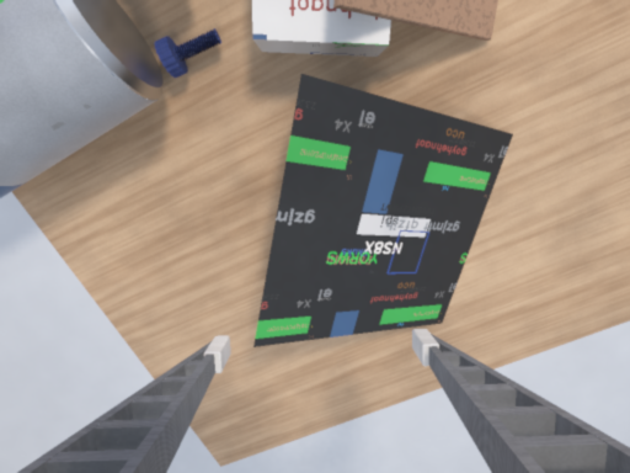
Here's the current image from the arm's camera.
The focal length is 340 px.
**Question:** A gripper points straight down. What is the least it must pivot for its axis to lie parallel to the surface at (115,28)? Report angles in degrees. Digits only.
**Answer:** 0

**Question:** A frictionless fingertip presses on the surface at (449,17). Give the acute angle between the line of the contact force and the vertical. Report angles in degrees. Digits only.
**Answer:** 28

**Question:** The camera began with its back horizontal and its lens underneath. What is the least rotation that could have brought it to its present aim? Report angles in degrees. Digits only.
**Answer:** 19

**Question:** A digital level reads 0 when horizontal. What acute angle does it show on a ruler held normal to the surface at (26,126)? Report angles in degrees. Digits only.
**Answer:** 49

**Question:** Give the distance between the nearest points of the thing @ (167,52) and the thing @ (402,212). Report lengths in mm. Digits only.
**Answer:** 49

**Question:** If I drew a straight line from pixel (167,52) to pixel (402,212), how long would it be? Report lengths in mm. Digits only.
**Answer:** 152

